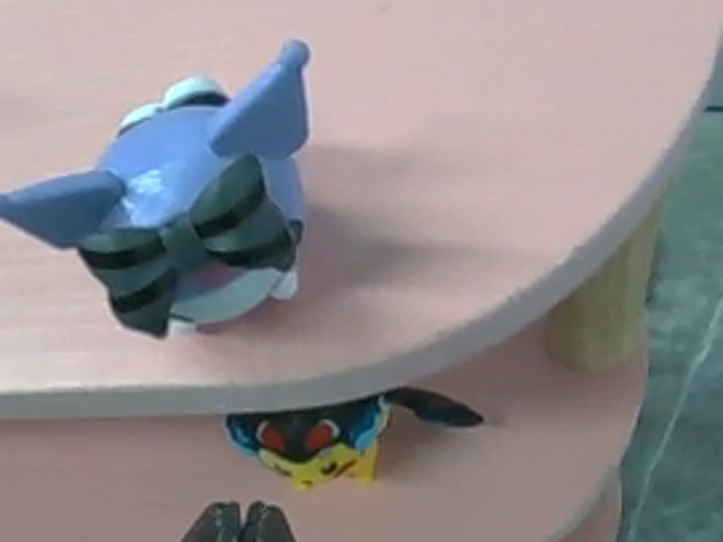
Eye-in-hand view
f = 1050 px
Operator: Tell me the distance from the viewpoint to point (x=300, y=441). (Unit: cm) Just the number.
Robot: 28.8
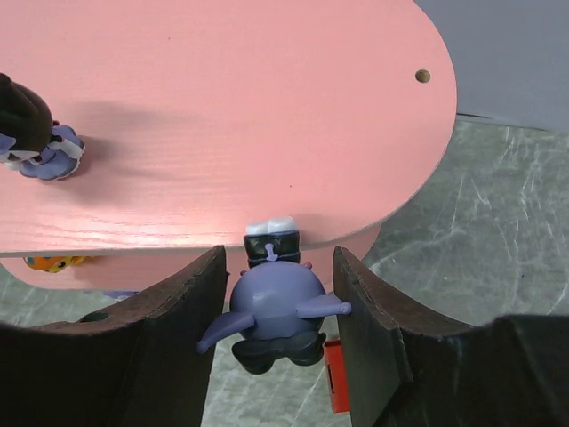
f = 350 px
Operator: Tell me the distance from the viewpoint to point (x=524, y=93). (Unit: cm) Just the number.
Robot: 51.4
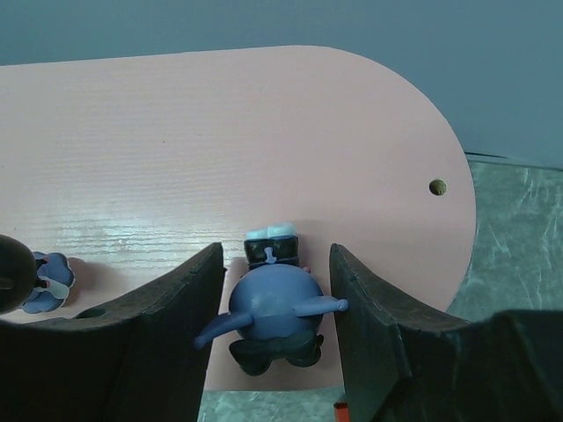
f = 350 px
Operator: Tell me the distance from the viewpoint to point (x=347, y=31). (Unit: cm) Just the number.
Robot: 37.4
